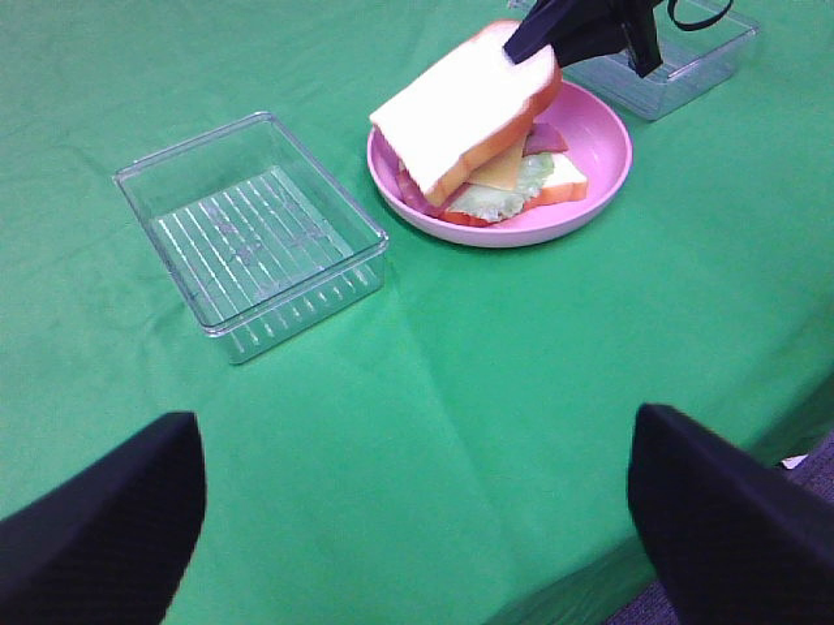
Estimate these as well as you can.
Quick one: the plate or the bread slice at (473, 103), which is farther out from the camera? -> It would be the plate.
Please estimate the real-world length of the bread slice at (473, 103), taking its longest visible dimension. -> Estimated 12.7 centimetres.
